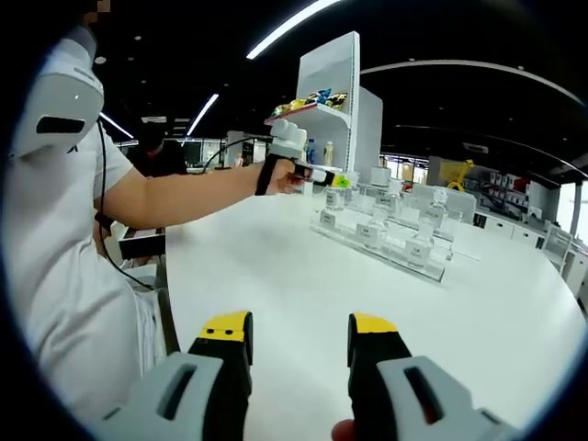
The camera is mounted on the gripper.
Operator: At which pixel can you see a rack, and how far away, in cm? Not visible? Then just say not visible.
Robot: (439, 273), 26.7 centimetres
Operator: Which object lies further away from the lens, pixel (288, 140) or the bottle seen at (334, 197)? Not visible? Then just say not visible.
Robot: the bottle seen at (334, 197)
